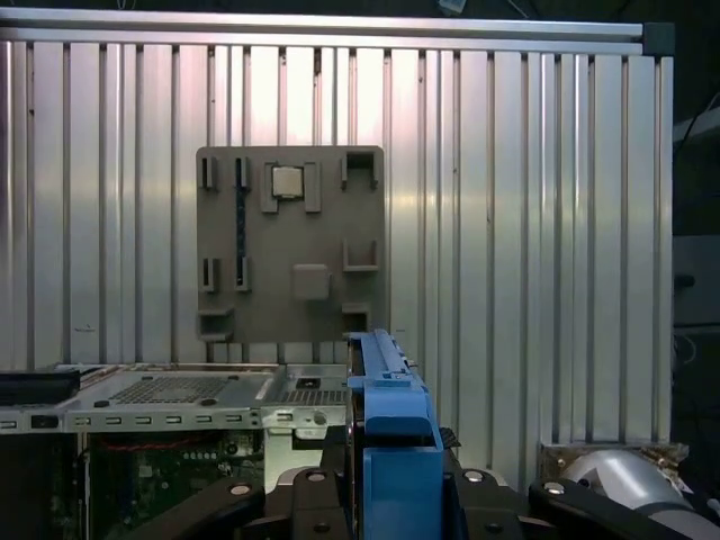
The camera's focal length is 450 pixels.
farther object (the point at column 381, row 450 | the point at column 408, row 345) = The point at column 408, row 345.
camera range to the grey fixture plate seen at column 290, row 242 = 49 cm.
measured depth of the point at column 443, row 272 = 51 cm.
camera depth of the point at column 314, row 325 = 50 cm.
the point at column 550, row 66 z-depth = 51 cm.
